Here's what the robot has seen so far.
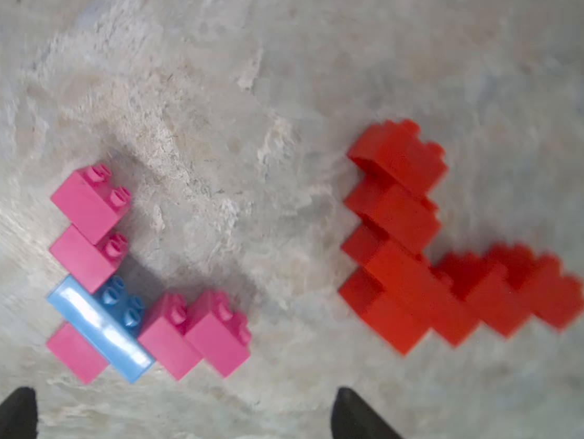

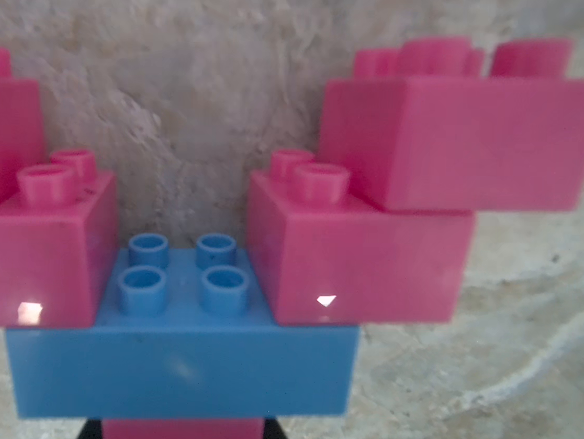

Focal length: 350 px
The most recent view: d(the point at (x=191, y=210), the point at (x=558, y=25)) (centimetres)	10
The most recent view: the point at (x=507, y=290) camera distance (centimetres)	13
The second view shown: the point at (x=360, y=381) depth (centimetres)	13
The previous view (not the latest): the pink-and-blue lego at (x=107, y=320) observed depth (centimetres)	17
